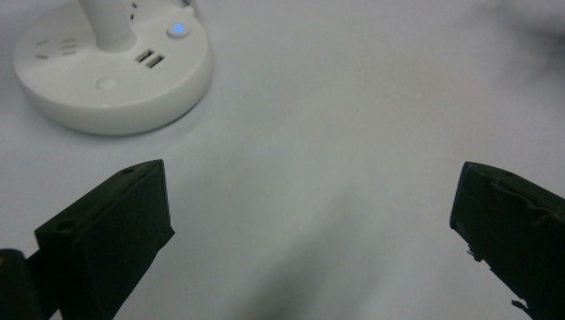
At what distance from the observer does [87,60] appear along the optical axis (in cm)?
17.5

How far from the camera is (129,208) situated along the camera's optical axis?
0.230ft

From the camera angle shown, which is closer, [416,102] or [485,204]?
[485,204]

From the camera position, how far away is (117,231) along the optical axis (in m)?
0.066

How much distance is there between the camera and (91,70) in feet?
0.566

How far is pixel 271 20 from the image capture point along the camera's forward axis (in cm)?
27.3

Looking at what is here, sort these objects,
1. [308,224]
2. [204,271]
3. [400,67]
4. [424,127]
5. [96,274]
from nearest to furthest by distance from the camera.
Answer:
[96,274]
[204,271]
[308,224]
[424,127]
[400,67]

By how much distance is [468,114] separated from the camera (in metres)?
0.238

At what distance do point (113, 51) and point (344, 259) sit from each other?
18.9cm

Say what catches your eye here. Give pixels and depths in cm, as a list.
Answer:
- stem (109, 23): 16.9 cm
- small blue light (177, 28): 20.3 cm

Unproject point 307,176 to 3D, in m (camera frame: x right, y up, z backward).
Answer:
(0.016, -0.011, -0.187)

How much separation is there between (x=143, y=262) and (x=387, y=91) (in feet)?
0.731

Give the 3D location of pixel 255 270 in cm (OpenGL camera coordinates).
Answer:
(-1.5, -5.8, -15.3)

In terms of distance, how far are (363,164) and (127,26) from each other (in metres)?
0.176

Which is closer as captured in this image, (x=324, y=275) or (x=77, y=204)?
(x=77, y=204)

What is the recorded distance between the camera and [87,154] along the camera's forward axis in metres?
0.176

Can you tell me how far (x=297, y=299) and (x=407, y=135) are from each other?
14.2cm

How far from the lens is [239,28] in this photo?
0.853 feet
